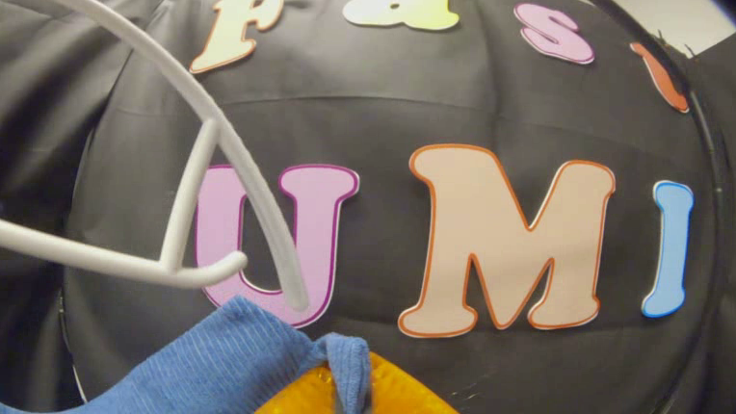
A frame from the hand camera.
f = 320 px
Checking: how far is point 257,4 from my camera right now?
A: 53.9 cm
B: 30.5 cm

A: 53.9 cm

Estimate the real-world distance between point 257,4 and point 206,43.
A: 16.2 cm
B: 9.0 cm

A: 16.2 cm

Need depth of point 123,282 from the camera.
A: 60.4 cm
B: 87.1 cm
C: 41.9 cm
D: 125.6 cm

C: 41.9 cm

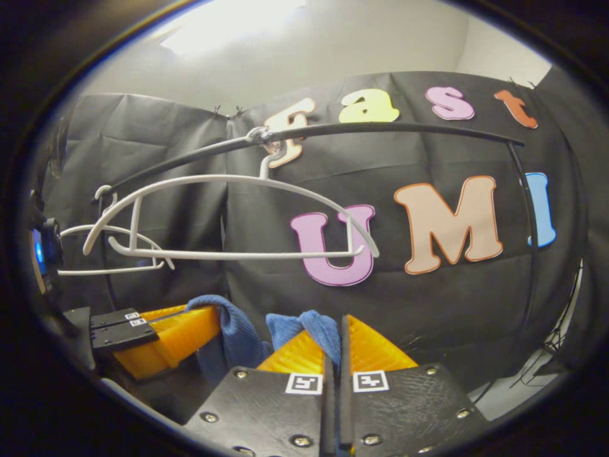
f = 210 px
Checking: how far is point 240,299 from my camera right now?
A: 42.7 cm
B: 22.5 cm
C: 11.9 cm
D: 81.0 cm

D: 81.0 cm

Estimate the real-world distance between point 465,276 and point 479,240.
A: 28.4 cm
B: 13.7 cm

B: 13.7 cm

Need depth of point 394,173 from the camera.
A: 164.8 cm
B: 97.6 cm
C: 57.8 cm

C: 57.8 cm

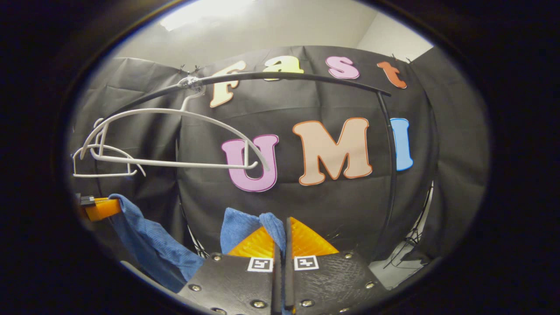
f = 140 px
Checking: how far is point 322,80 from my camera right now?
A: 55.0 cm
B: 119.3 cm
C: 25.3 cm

C: 25.3 cm

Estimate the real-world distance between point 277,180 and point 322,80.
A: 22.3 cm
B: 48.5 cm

B: 48.5 cm

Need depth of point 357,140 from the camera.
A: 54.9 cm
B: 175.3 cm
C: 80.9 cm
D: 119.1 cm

A: 54.9 cm

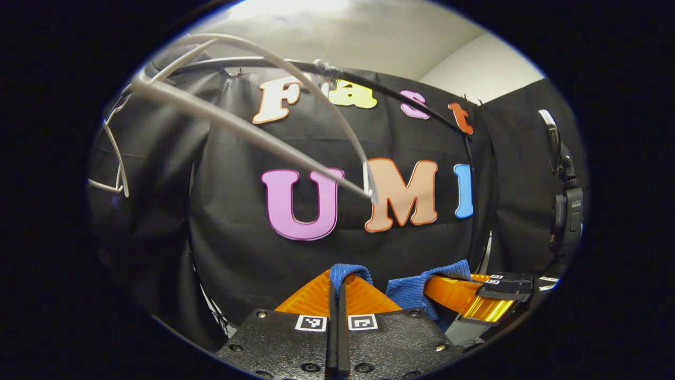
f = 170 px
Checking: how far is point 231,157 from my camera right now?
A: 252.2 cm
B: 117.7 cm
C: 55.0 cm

C: 55.0 cm

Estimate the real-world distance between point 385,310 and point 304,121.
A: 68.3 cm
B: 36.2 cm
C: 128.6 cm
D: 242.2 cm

A: 68.3 cm

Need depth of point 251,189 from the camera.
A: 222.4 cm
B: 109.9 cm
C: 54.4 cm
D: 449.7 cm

C: 54.4 cm

